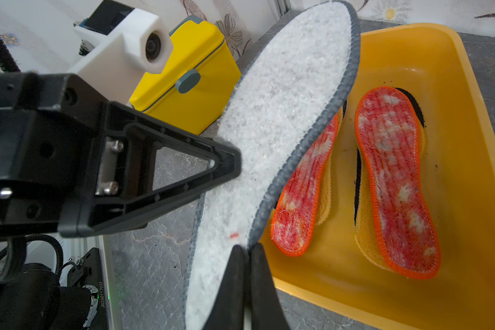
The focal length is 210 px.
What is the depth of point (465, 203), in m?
0.215
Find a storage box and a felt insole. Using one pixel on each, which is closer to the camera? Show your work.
Storage box: at (200, 68), depth ≈ 38.9 cm
Felt insole: at (289, 95), depth ≈ 11.8 cm
Depths: 11.8 < 38.9
Answer: felt insole
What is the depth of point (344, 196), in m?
0.278
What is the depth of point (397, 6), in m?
0.418
